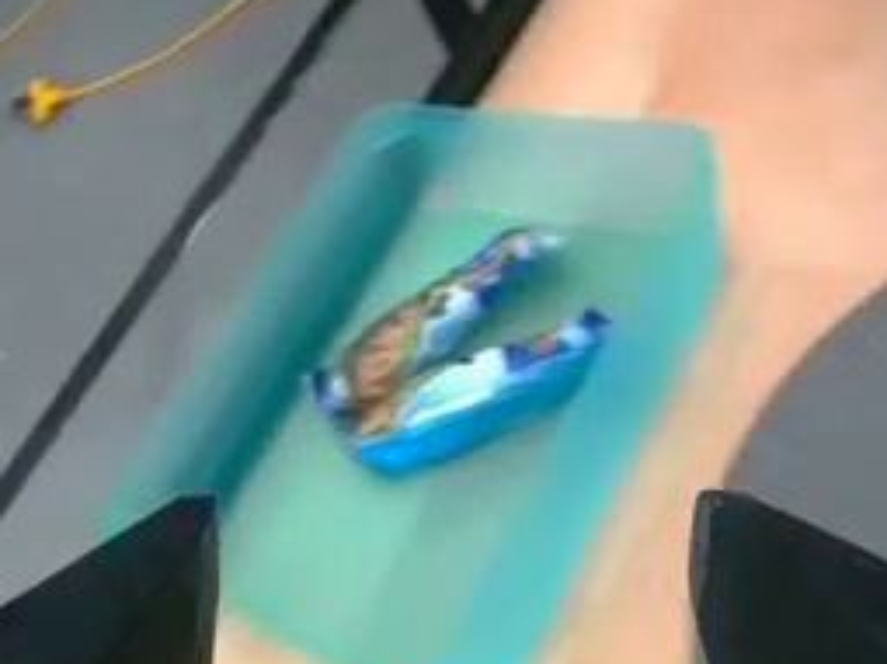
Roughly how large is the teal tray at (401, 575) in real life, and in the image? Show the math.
Physical span ≈ 25.9 cm
Edge pixels: (288, 642), (582, 118)
Apparent span = √((582 - 288)² + (642 - 118)²) = 601 px
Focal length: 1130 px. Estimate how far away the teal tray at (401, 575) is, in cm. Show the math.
Depth = focal length · physical span / apparent span = 1130 · 25.9 / 601 = 48.7 cm
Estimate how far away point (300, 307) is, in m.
0.557
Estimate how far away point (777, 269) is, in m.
0.473
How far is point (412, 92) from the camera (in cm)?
221.7
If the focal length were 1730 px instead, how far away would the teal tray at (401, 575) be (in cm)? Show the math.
Depth = focal length · physical span / apparent span = 1730 · 25.9 / 601 = 74.6 cm
